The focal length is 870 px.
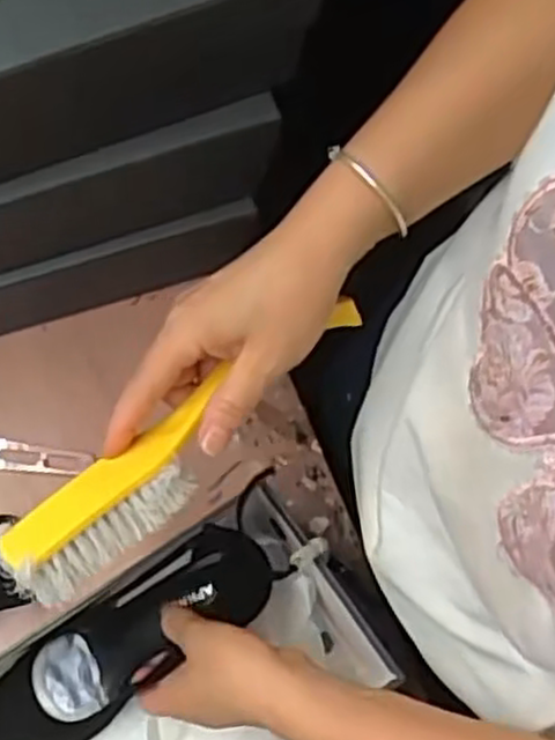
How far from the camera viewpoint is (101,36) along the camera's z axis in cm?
42.2

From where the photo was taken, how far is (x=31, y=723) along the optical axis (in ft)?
1.811

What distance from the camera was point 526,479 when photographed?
1.137 feet

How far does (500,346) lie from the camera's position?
0.345 m

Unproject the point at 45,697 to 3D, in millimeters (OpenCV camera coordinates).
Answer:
(-154, 220, 550)

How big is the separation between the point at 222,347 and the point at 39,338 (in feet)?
0.939

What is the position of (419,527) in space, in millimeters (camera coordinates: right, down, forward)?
(75, 86, 480)

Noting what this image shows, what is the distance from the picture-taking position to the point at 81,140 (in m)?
0.494

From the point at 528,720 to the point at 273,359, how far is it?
0.231m

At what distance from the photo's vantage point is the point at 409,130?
1.443 ft

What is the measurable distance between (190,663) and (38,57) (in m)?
0.338

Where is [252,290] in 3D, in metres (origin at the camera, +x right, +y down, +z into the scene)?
(-0.013, -0.037, 0.428)

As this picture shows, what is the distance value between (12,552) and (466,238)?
0.929 feet

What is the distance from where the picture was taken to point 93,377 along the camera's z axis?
0.669 metres

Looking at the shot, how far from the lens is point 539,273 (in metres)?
0.315

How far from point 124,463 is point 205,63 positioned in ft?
0.698

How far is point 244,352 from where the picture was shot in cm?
42.7
